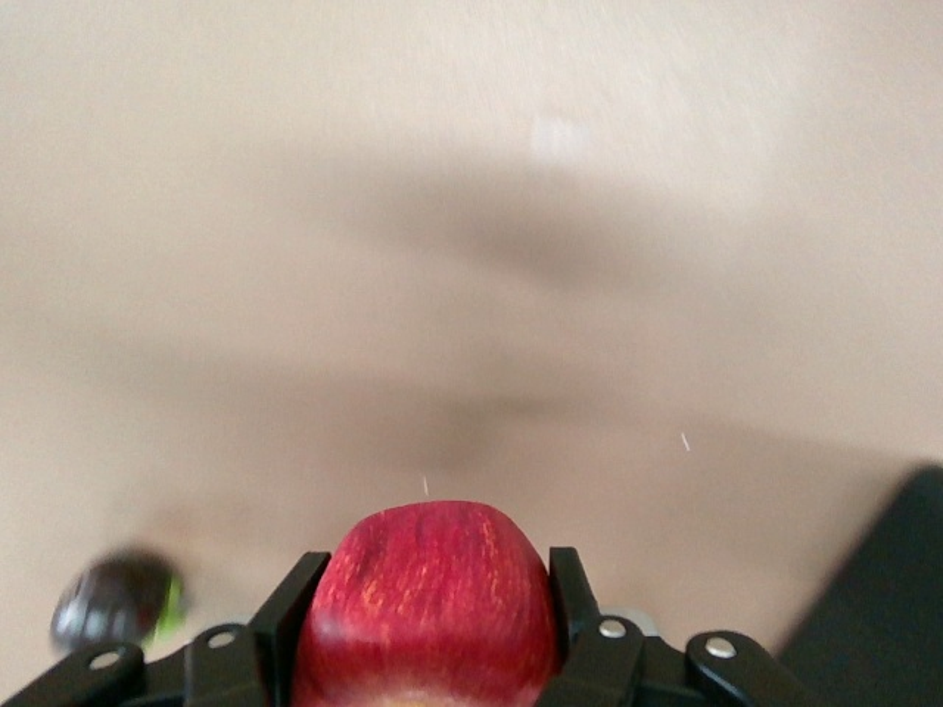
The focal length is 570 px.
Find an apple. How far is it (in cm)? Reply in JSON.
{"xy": [428, 601], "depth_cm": 12.1}
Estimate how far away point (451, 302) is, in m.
0.289
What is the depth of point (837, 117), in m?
0.238
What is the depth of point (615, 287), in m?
0.276
